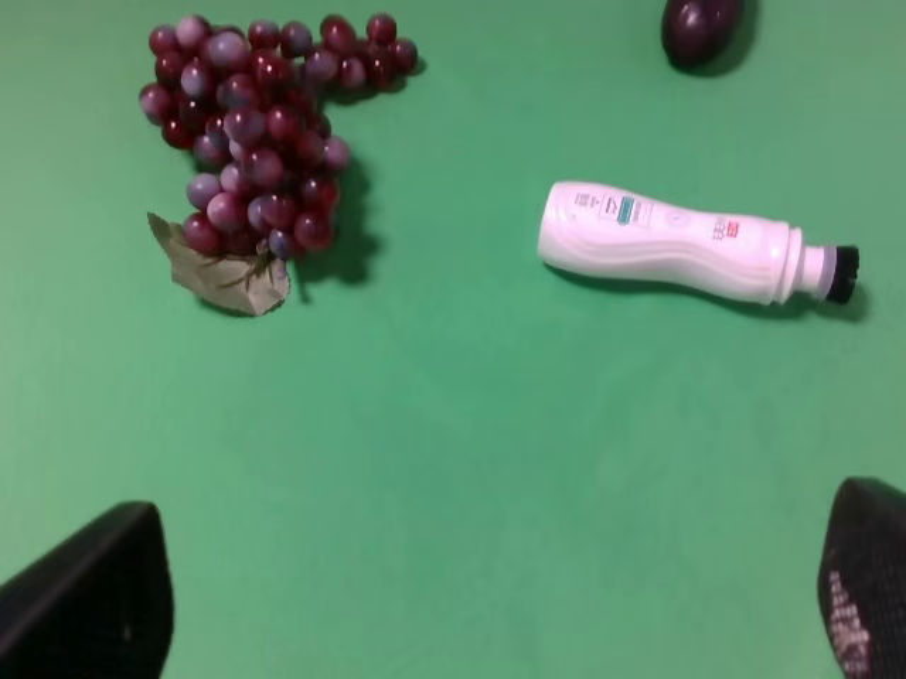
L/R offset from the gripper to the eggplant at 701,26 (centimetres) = 11.7 right
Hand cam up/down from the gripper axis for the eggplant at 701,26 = up
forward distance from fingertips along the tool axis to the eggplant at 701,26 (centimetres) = 34.9
